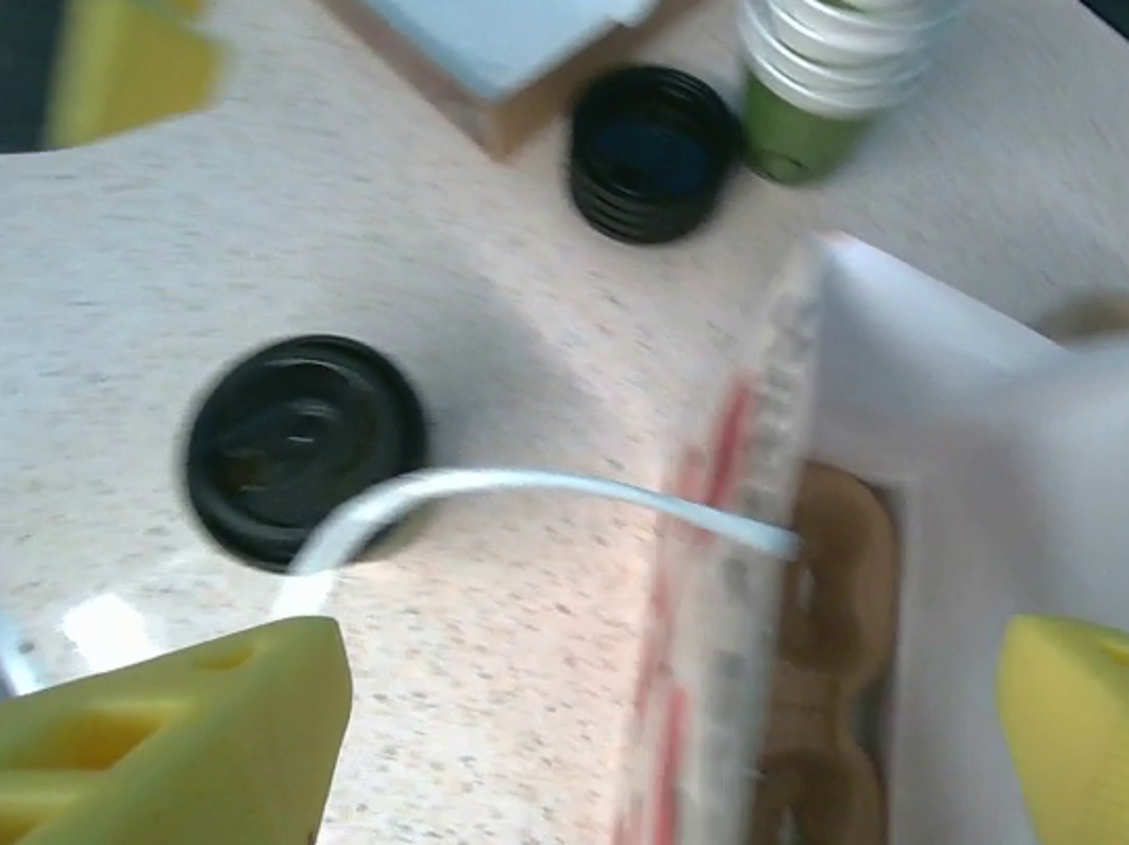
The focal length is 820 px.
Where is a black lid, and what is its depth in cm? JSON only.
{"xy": [315, 419], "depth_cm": 29.2}
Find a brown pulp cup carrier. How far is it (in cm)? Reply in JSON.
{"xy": [819, 791], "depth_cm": 34.8}
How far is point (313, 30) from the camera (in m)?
0.486
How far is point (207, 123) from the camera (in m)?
0.460
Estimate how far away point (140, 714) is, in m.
0.071
